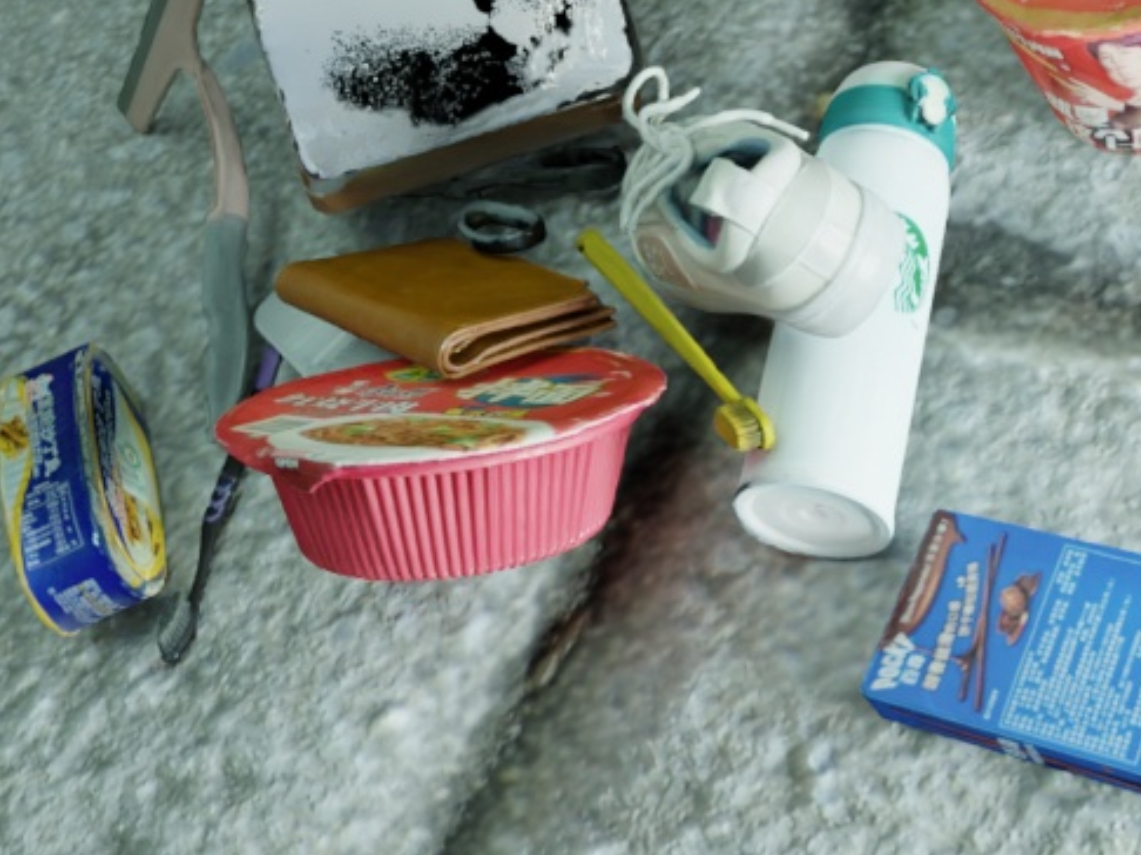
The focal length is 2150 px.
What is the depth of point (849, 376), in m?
0.90
